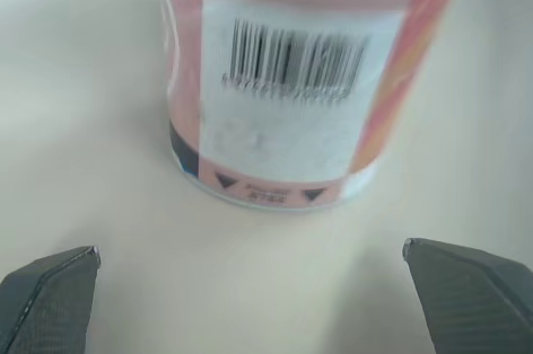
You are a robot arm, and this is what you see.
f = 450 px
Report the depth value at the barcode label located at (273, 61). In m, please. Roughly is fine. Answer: Somewhere near 0.08 meters.
